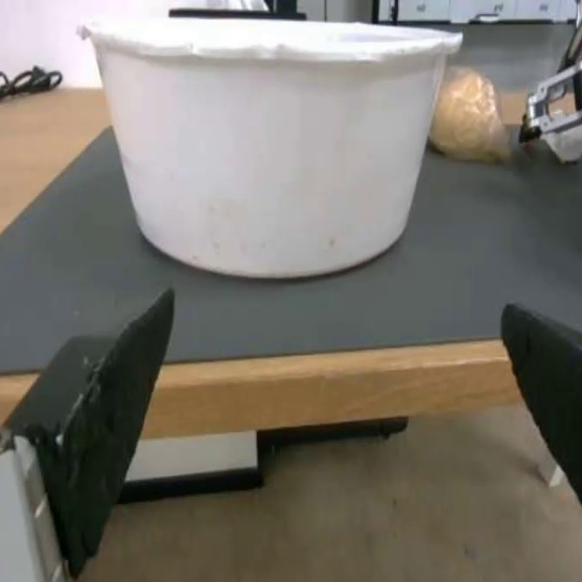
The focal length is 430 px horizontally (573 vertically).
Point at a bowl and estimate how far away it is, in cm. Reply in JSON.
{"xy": [268, 140], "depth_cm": 19.3}
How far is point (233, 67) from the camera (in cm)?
17.7
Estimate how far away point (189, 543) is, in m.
1.06
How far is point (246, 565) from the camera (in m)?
1.02
